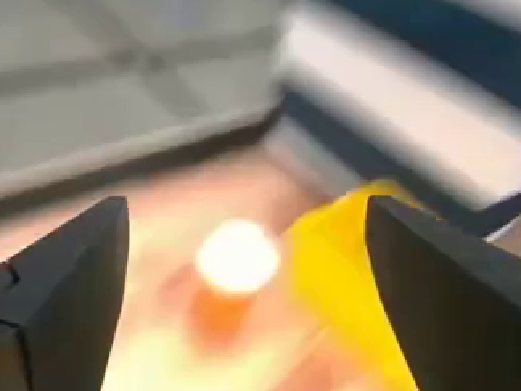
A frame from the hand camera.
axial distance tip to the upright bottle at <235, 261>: 0.184 m
